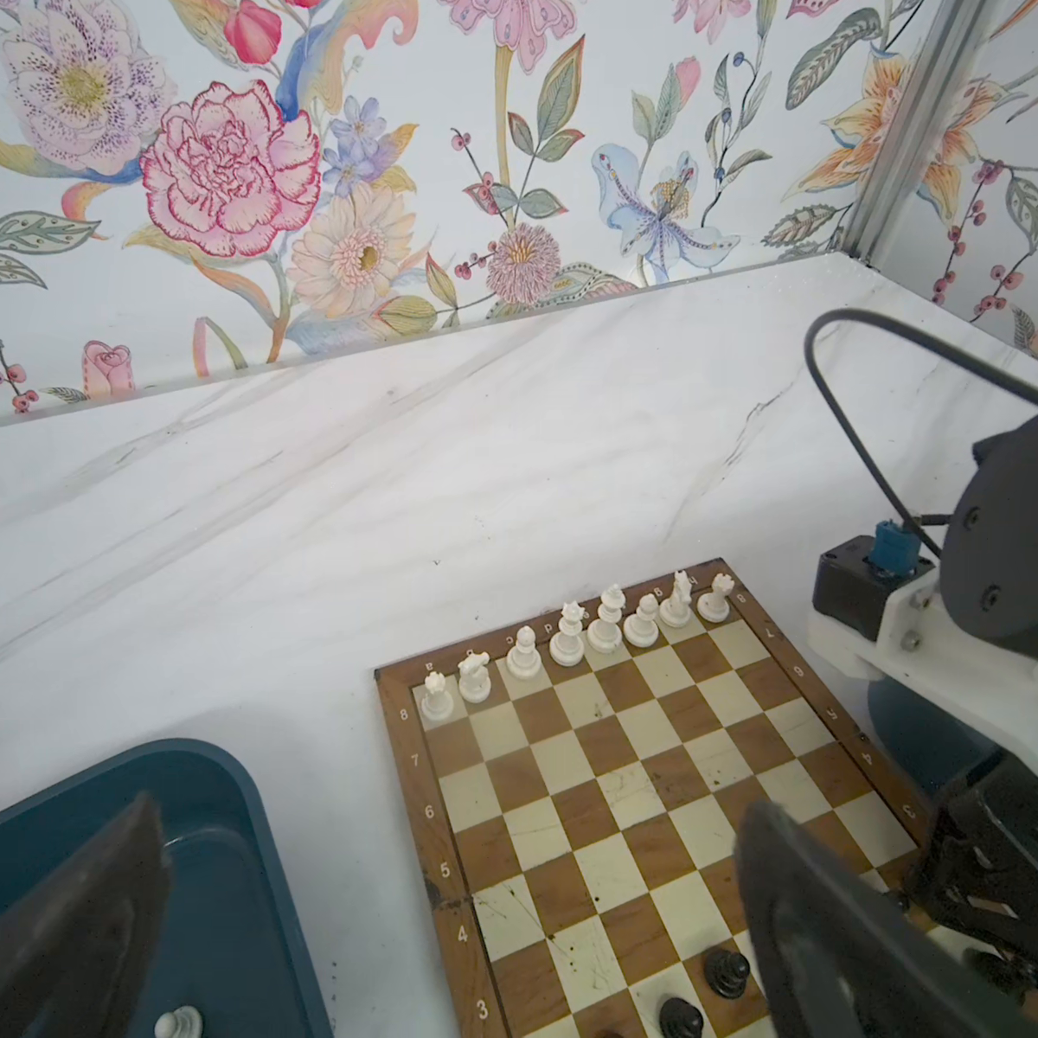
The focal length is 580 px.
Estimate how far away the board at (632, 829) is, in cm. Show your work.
True size ≈ 24.2 cm
Edges: (424, 879), (895, 768)
Apparent size = √((895 − 424)² + (879 − 768)²) = 484 px
Depth = focal length × true size / apparent size = 580 × 24.2 / 484 = 29.0 cm
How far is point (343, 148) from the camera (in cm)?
54.0
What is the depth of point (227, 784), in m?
0.265
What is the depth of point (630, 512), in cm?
44.4
